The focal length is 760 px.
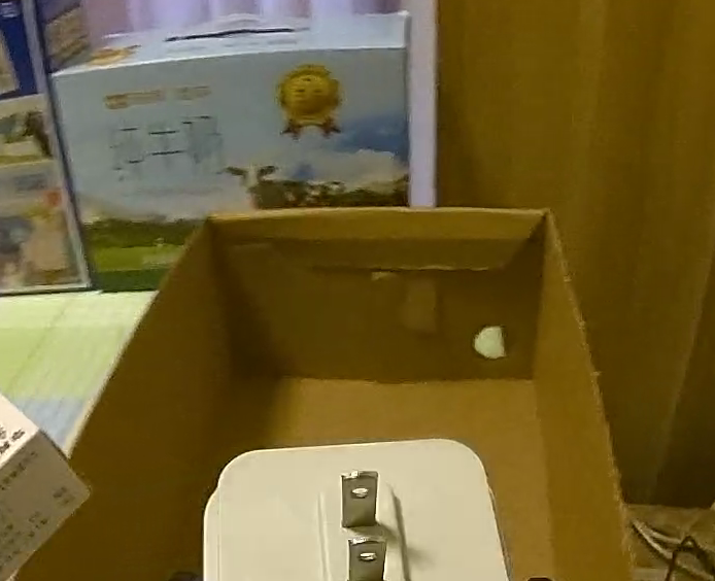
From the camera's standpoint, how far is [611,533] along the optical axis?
0.253 metres

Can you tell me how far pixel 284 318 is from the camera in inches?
20.06

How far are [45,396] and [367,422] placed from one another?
0.242 metres

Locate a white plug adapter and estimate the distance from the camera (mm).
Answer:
[359,579], 116 mm

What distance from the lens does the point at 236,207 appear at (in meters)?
0.609

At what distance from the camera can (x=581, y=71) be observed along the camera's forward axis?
0.679m

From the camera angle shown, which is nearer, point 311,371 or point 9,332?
point 311,371

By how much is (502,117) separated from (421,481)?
0.615 m

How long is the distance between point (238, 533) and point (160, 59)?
49.5 centimetres

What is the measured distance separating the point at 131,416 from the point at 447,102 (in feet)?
1.499

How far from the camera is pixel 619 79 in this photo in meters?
0.681

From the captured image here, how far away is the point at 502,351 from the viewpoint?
507mm

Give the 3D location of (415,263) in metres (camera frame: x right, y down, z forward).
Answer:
(0.035, -0.017, 0.474)

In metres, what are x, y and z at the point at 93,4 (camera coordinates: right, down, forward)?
(-0.528, -0.595, 1.437)

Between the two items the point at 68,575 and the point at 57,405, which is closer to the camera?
the point at 68,575

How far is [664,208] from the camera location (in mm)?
746

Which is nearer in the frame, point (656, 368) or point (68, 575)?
point (68, 575)

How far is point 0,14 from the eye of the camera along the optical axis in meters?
0.531
